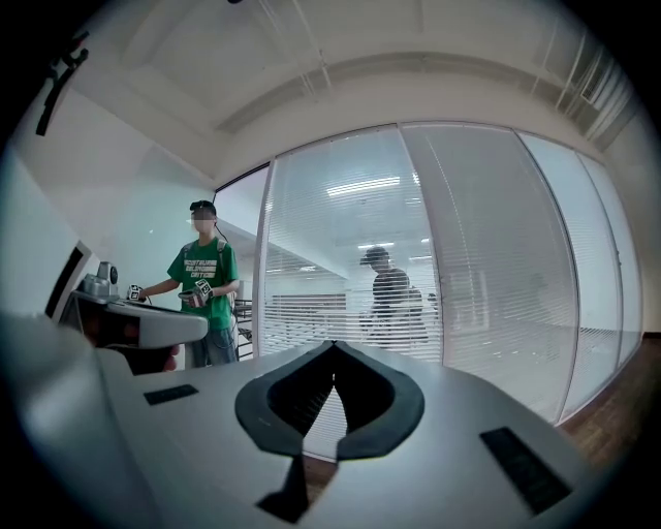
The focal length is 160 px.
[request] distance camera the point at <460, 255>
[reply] Roughly 59.0 cm.
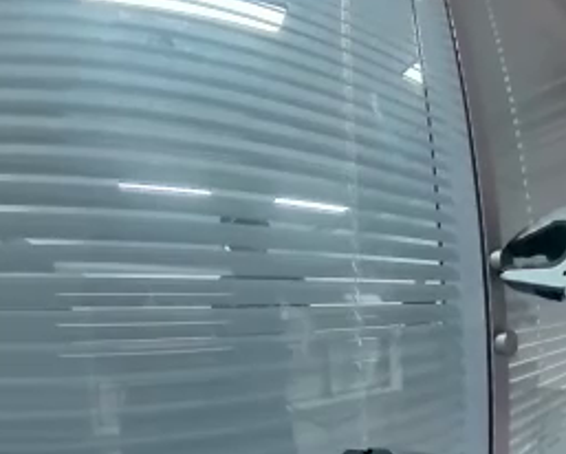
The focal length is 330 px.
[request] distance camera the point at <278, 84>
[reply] Roughly 28.3 cm.
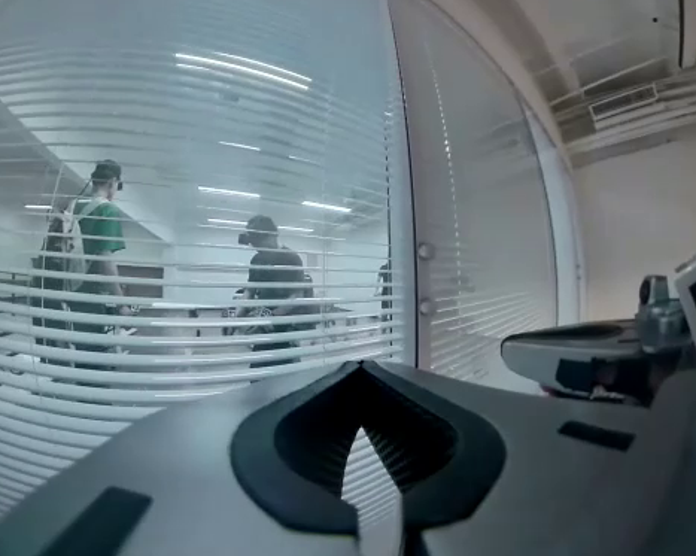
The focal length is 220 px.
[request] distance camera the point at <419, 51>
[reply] Roughly 42.9 cm.
